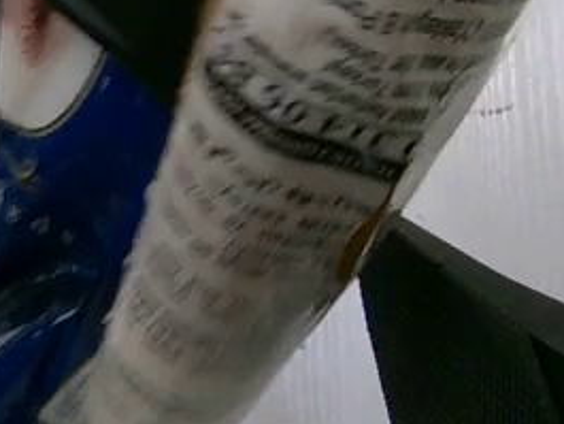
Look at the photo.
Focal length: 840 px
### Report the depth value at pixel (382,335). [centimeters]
14.1

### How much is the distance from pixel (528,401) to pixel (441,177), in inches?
10.3

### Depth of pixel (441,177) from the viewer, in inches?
13.7

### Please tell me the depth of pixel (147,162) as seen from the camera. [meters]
0.114

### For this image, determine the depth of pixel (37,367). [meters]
0.131

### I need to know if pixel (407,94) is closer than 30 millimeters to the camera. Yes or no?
No

